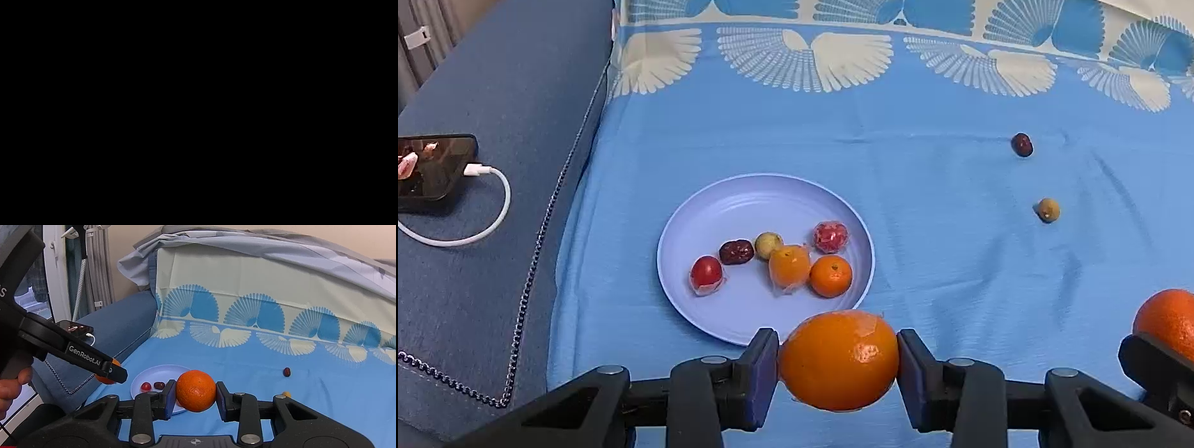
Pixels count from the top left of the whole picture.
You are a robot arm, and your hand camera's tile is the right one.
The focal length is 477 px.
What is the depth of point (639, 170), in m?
0.509
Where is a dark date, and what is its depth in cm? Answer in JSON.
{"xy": [1021, 145], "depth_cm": 59.1}
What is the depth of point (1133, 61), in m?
0.835
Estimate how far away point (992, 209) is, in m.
0.526
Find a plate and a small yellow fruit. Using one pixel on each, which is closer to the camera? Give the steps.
Plate: pixel (700, 309), depth ≈ 39.8 cm
Small yellow fruit: pixel (1047, 209), depth ≈ 51.5 cm
Compare the depths: 39.8 < 51.5
Closer: plate
